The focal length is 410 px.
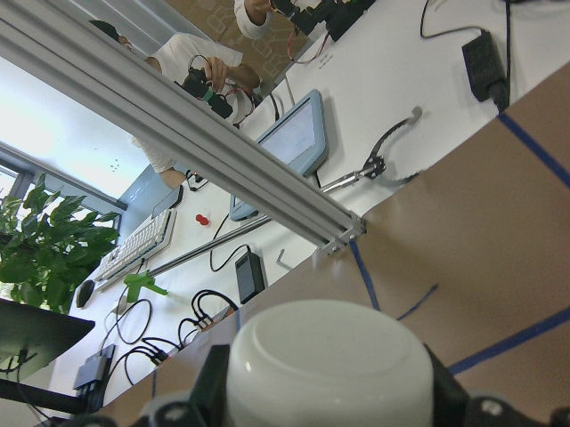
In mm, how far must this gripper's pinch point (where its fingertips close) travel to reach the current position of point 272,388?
64

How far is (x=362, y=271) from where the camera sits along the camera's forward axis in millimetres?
540

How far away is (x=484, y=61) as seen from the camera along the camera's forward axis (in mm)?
614

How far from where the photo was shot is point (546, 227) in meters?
0.402

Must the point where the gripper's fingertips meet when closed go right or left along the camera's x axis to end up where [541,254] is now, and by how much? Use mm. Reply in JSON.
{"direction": "right", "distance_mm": 231}

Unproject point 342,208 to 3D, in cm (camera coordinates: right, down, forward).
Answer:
(7.4, -0.7, 55.0)

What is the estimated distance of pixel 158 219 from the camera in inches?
49.86

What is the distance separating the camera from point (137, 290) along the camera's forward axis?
103.7cm

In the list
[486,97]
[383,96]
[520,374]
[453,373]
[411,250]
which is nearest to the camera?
[520,374]

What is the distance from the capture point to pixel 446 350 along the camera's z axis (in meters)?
0.418

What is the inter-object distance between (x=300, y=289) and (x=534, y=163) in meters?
0.339

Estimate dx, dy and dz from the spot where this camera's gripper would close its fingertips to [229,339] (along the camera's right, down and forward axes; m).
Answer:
(-0.105, 0.147, 0.513)

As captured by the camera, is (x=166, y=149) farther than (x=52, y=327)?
No

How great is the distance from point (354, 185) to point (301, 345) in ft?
2.106

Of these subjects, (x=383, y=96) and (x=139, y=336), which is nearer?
(x=383, y=96)

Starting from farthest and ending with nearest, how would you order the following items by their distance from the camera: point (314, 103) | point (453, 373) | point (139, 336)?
point (139, 336), point (314, 103), point (453, 373)

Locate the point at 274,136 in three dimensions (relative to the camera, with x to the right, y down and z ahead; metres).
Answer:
(-0.028, -0.180, 0.967)

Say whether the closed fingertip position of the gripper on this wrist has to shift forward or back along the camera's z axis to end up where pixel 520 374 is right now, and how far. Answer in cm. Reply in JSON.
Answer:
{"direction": "forward", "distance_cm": 20.2}

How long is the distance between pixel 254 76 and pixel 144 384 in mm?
996

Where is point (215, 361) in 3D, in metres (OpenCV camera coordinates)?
(-0.024, 0.049, 0.138)

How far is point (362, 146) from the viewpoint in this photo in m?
0.773

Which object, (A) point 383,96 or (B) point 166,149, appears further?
(A) point 383,96

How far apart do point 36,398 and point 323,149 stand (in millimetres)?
915

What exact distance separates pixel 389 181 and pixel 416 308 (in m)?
0.272

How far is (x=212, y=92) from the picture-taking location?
3.658 ft

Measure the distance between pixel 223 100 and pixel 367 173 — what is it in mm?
587

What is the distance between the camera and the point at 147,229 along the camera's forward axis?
51.03 inches
